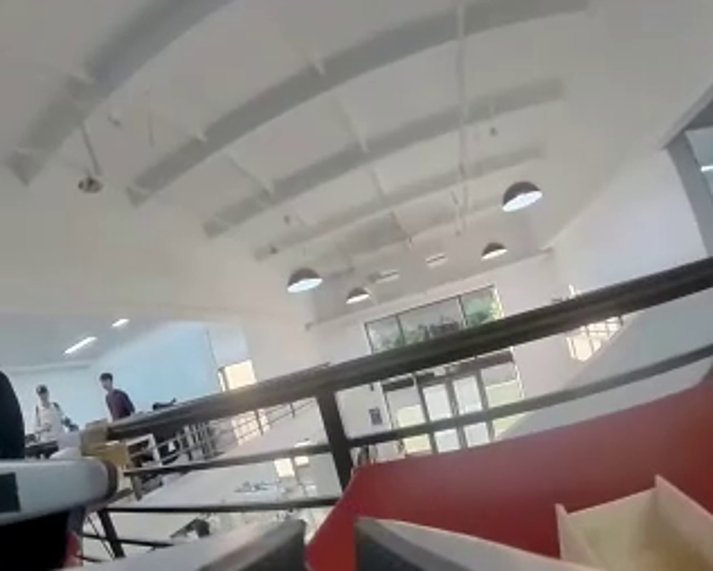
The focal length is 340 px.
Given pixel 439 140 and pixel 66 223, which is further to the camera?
pixel 439 140

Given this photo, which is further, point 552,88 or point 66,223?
point 552,88

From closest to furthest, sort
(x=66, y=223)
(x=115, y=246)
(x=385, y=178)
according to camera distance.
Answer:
1. (x=66, y=223)
2. (x=115, y=246)
3. (x=385, y=178)

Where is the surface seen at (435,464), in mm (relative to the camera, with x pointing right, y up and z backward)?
(195, -413, -713)

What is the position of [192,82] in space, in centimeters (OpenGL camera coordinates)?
(-155.6, 209.4, -296.6)

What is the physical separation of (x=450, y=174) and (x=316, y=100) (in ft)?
10.796

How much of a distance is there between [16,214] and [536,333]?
4.698m

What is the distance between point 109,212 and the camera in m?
3.854

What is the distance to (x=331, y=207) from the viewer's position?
19.879 feet

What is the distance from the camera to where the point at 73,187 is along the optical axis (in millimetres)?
3309

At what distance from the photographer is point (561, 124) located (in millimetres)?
4843

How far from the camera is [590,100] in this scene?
3.805 meters

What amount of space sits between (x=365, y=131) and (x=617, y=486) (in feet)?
16.409

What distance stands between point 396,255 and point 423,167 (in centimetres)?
225.3

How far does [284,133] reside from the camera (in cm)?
424.4

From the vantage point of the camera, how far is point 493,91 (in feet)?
14.314

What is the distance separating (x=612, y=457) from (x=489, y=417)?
426 mm

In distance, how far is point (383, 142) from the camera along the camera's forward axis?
4971 millimetres

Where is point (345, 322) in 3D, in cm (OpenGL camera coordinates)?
(-22.9, -76.5, -698.3)

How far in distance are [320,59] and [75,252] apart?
11.994 feet

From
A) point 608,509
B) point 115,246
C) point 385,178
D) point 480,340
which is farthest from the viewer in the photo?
point 385,178

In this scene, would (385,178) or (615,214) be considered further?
(385,178)

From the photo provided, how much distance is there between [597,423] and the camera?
65.3cm
